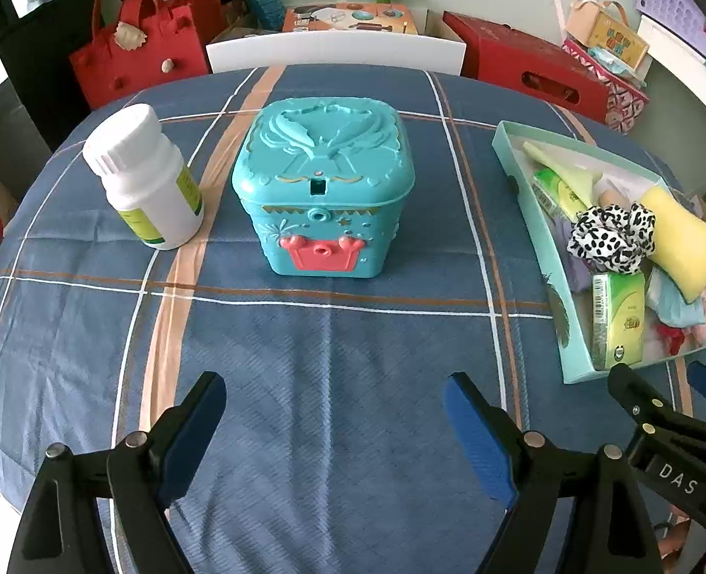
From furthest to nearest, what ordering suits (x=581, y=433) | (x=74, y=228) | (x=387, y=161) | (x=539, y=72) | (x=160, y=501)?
(x=539, y=72) > (x=74, y=228) > (x=581, y=433) > (x=387, y=161) > (x=160, y=501)

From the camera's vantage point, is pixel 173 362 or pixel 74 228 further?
pixel 74 228

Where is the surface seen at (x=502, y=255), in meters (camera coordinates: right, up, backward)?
(0.106, 0.022, -0.202)

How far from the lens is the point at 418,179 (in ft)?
0.764

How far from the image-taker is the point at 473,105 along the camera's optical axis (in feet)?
0.998

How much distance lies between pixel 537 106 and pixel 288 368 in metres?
0.460

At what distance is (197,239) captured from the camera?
0.204 meters

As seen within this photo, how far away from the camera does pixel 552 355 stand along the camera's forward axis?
17.0 cm

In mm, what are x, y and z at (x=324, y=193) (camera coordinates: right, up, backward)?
(-11, 37, -120)

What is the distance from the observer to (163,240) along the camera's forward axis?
7.33 inches

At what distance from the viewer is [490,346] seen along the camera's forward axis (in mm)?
172

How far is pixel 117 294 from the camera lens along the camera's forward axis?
0.588 feet

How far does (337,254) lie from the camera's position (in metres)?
0.161

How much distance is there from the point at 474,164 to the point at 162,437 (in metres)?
0.283

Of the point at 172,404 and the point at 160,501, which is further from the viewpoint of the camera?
the point at 172,404

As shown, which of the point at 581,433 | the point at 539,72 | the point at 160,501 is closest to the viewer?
the point at 160,501

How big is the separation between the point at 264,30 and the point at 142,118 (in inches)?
17.89

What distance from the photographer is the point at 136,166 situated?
0.441 ft

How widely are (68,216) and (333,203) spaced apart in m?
0.293

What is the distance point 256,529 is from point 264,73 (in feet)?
1.527

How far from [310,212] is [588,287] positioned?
189 mm

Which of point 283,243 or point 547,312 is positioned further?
point 547,312

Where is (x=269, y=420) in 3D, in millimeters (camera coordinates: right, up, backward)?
(-43, -70, -149)
